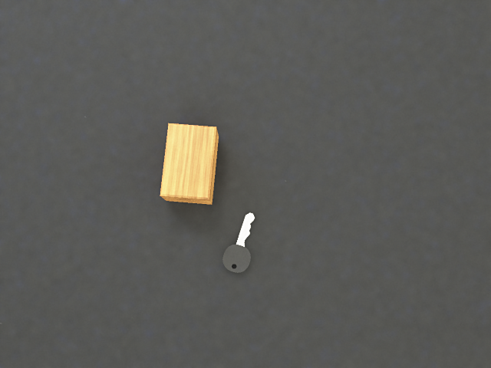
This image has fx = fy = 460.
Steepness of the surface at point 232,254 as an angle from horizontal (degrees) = 0°
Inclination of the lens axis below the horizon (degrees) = 80°
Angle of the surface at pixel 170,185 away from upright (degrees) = 90°
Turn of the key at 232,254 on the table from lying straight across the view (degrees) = 72°
